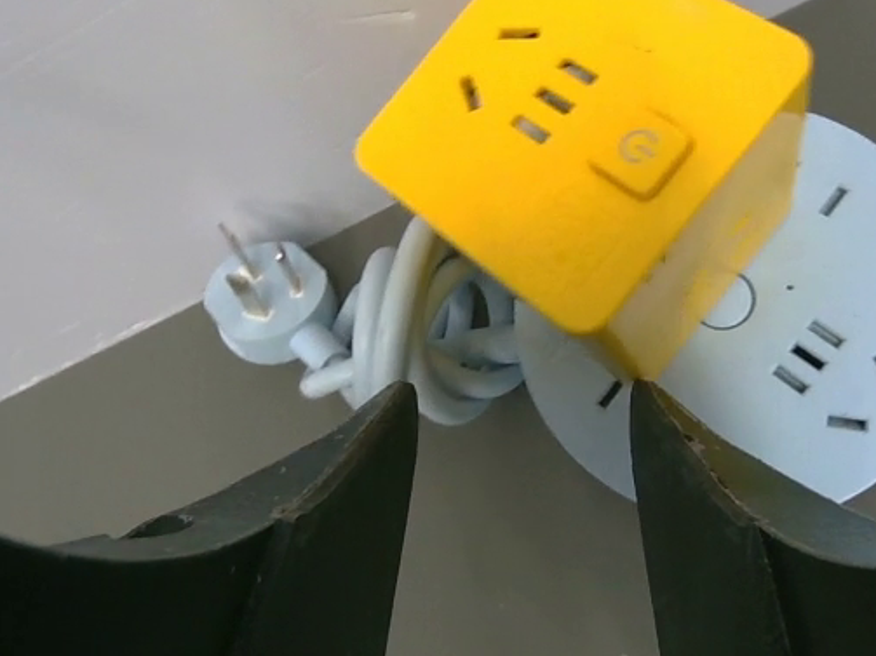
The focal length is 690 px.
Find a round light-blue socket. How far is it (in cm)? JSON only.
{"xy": [836, 350], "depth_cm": 14.3}
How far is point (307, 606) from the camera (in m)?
0.076
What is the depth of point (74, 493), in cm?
23.0
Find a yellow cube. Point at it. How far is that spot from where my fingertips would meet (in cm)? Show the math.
Where the fingertips would meet: at (522, 396), depth: about 14.9 cm
Yellow cube: at (584, 124), depth: about 10.9 cm
Forward = object depth - fingertip depth = 10.9 - 14.9 = -4.0 cm
Right of the fingertips: about 1.1 cm
Down from the fingertips: about -4.9 cm
Distance = sqrt(forward^2 + right^2 + down^2) = sqrt((-4.0)^2 + 1.1^2 + (-4.9)^2) = 6.4 cm
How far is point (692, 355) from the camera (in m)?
0.150
